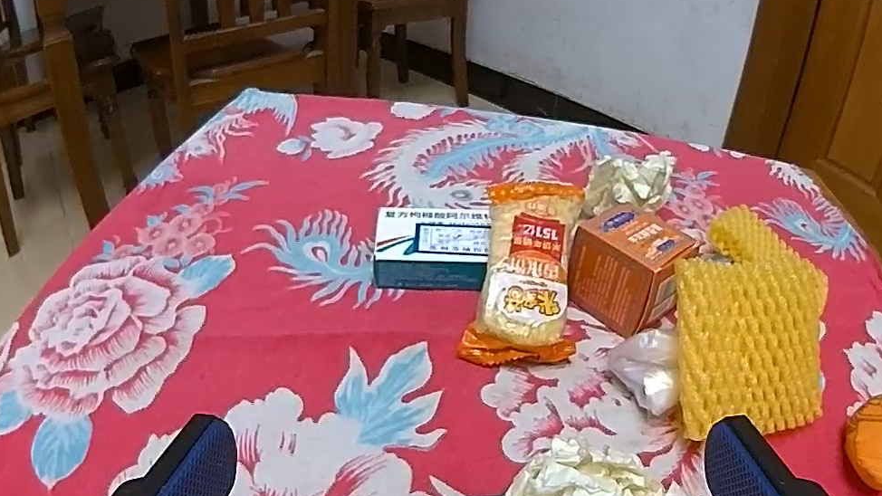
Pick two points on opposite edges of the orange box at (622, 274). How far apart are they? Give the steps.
Physical span ≈ 6.1 cm
Edges: (602, 322), (648, 213)
Span in the image = sqrt((648 - 602)^2 + (322 - 213)^2) = 118 px
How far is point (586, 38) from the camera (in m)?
1.61
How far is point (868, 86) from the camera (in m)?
1.23
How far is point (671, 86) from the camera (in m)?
1.47
